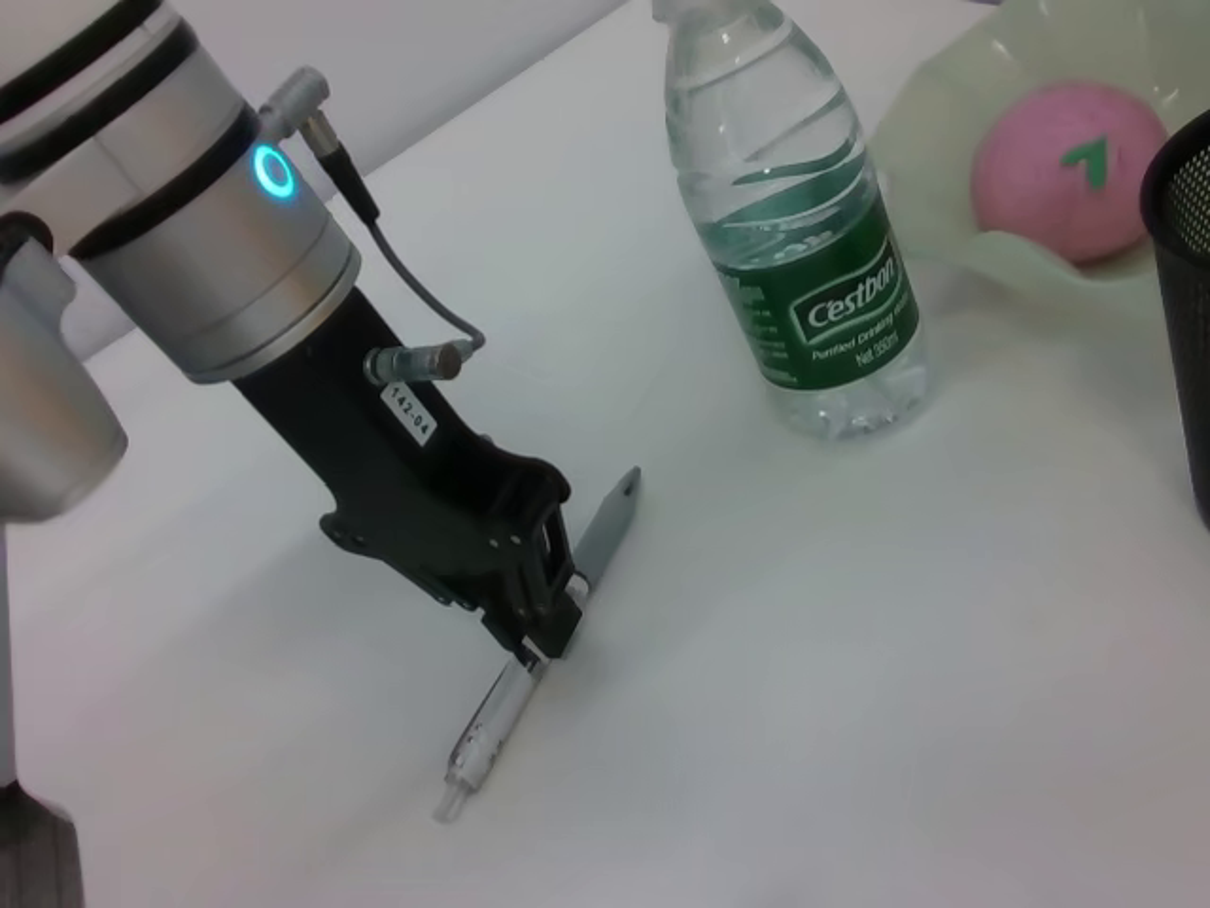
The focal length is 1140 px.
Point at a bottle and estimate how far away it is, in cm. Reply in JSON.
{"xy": [795, 229], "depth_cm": 35.1}
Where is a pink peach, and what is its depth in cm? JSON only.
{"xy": [1069, 169], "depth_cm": 39.1}
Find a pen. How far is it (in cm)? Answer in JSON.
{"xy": [496, 731], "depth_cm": 37.0}
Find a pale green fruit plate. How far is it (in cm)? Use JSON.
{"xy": [980, 127], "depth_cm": 45.3}
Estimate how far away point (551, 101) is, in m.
0.785
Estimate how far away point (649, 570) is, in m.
0.406
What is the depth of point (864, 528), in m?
0.377
